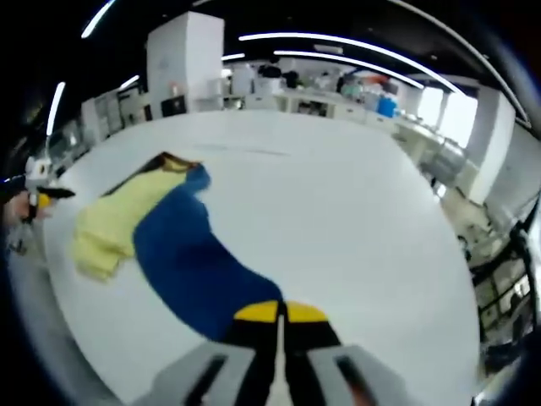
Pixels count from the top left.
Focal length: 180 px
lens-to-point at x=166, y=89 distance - 180 cm
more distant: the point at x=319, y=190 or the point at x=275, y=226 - The point at x=319, y=190
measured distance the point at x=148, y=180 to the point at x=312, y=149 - 44 cm
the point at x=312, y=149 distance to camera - 48 cm
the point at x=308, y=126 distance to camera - 66 cm
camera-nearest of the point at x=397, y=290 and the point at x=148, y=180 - The point at x=397, y=290
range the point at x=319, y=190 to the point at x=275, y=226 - 13 cm
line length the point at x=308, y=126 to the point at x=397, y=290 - 68 cm
